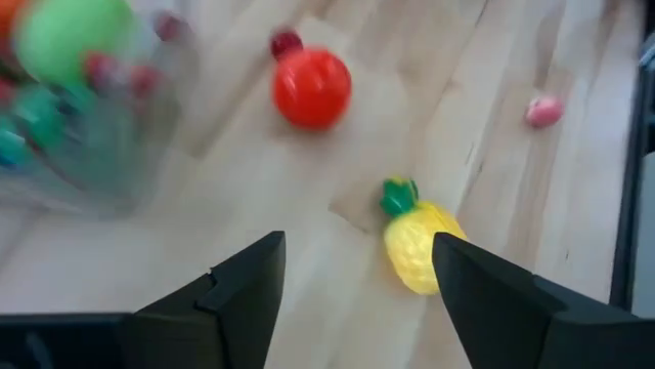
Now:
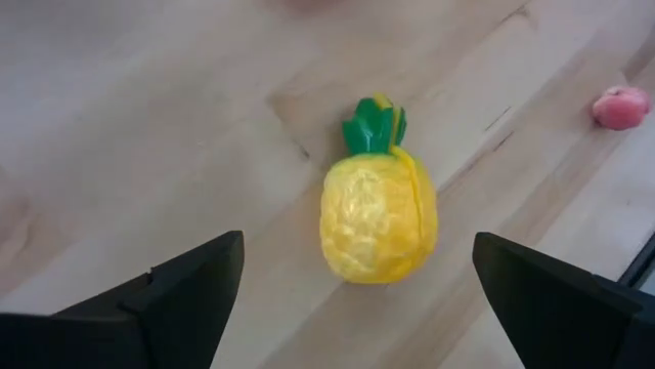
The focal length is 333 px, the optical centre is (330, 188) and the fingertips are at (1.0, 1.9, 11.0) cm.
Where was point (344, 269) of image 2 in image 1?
[425, 287]
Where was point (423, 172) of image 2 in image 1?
[442, 209]
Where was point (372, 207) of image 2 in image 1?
[423, 242]
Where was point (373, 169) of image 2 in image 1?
[412, 220]
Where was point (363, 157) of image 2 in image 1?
[402, 216]
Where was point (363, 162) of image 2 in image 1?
[404, 218]
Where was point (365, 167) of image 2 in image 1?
[407, 221]
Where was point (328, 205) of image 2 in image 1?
[395, 253]
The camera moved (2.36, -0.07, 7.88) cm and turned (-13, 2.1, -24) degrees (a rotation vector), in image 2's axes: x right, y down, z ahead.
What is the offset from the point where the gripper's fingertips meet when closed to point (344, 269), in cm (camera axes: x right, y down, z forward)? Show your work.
In image 1: (425, 287)
Lens distortion: small
Without the rotation = (425, 287) rotated by (13, -2.1, 24) degrees = (377, 236)
Shift in x = 377 - 344 = 33 px
Pixels from centre = 377 - 330 = 47 px
Depth = (focal length * move right - pixels from centre * move ahead) / shift = (333 * 2.36 - 47 * 7.88) / 33 = (785.88 - 370.36) / 33 = 415.52 / 33 = 12.6 cm
Right of the camera = (x - centre x) * depth / focal length = (344 - 330) * 12.6 / 333 = 0.5 cm
Down from the camera = (y - centre y) * depth / focal length = (269 - 188) * 12.6 / 333 = 3.1 cm
Offset = (right, down, depth) - fingertips = (0.5, 3.1, 12.6) - (1.0, 1.9, 11.0) = (-0.5, 1.2, 1.6) cm
Would closing now pinch that exact spot? maybe
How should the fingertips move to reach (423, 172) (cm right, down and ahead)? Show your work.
In image 1: (442, 209)
Lens distortion: small
Without the rotation = (442, 209) rotated by (13, -2.1, 24) degrees = (426, 176)
Shift in y = 176 - 172 = 4 px, too small to triangulate
Depth by eye: about 13.3 cm
Right of the camera = (x - centre x) * depth / focal length = (423 - 330) * 13.3 / 333 = 3.7 cm
Down from the camera = (y - centre y) * depth / focal length = (172 - 188) * 13.3 / 333 = -0.6 cm
Offset = (right, down, depth) - fingertips = (3.7, -0.6, 13.3) - (1.0, 1.9, 11.0) = (2.7, -2.5, 2.3) cm
Would closing now pinch that exact spot? no
